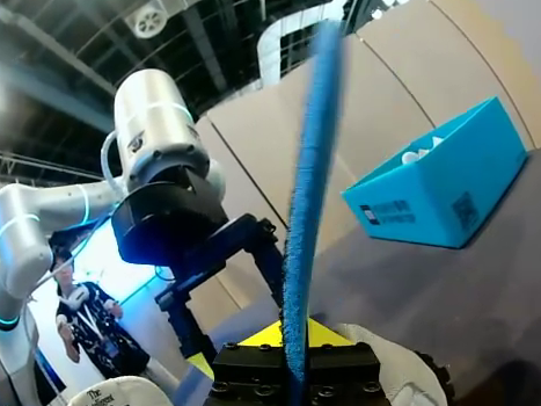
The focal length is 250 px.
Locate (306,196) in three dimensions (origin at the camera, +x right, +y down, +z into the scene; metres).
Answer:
(0.011, -0.002, 0.072)

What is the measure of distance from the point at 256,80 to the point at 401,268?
22.526 ft

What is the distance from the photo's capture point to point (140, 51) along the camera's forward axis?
12.348ft

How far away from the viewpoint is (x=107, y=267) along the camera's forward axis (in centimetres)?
170.4

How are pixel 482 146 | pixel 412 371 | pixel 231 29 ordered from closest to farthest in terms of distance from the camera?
1. pixel 412 371
2. pixel 482 146
3. pixel 231 29

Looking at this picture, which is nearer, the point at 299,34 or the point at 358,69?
the point at 358,69

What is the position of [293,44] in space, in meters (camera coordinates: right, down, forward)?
(0.483, -4.273, 5.545)

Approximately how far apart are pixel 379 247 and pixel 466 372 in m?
0.405

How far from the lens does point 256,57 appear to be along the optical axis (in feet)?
18.326

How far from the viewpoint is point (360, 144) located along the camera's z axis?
5.686ft

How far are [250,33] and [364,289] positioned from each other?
6113 millimetres

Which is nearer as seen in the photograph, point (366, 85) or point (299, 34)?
point (366, 85)

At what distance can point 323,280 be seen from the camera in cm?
55.6

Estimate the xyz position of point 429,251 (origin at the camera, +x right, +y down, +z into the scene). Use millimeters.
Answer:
(253, 72, 325)

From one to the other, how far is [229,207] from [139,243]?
155.9 cm

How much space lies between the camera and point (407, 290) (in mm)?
278

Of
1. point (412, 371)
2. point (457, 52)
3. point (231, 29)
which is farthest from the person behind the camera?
point (231, 29)

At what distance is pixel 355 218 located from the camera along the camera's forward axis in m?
1.670

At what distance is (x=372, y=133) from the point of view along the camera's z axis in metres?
1.698

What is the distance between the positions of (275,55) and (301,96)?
4740mm

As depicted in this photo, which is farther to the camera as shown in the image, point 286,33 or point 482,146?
point 286,33

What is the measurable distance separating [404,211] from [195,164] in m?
0.328

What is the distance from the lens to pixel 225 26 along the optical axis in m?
4.255
